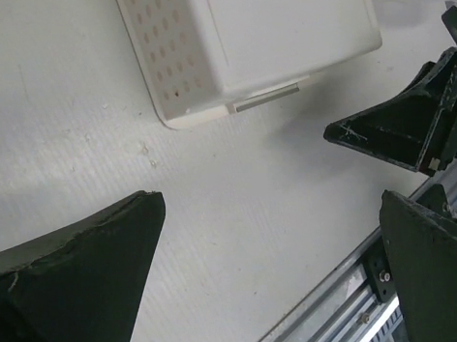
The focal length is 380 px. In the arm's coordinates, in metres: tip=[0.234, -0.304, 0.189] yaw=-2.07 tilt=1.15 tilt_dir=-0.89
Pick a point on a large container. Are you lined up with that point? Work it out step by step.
Large container: pixel (240, 7)
Where the gripper would land if it went straight down: (124, 200)
Offset right in the image ~ 0.040 m
Offset up in the image ~ 0.128 m
Image right, in the arm's axes = (cos(yaw), sin(yaw)) = (cos(-2.07), sin(-2.07)) = (-0.479, -0.878)
Image up, in the arm's axes = (-sin(yaw), cos(yaw)) = (0.878, -0.479)
Move = offset right * image right + offset up * image up = 0.040 * (-0.479, -0.878) + 0.128 * (0.878, -0.479) = (0.093, -0.096) m
Target = tip + move = (0.234, -0.304) + (0.093, -0.096) = (0.327, -0.400) m
Length of the move = sqrt(0.093**2 + (-0.096)**2) = 0.134 m
Lined up (within 0.02 m)? 0.134 >= 0.02, so no
